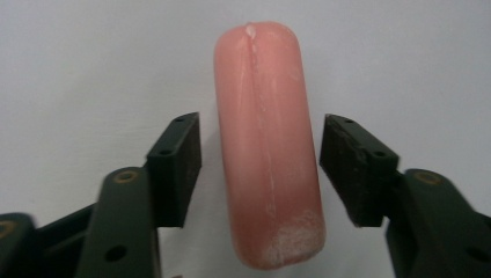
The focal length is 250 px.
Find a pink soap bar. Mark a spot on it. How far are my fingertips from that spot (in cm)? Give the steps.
Where the fingertips would meet: at (256, 128), depth ≈ 10.8 cm
Pink soap bar: at (275, 206), depth ≈ 7.4 cm
Ahead = object depth - fingertip depth = 7.4 - 10.8 = -3.4 cm
Right of the fingertips ≈ 0.4 cm
Down from the fingertips ≈ 2.4 cm
Distance = sqrt(ahead^2 + right^2 + down^2) = sqrt((-3.4)^2 + 0.4^2 + 2.4^2) = 4.2 cm
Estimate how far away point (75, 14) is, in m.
0.132
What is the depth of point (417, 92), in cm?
13.8
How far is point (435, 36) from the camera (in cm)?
14.1
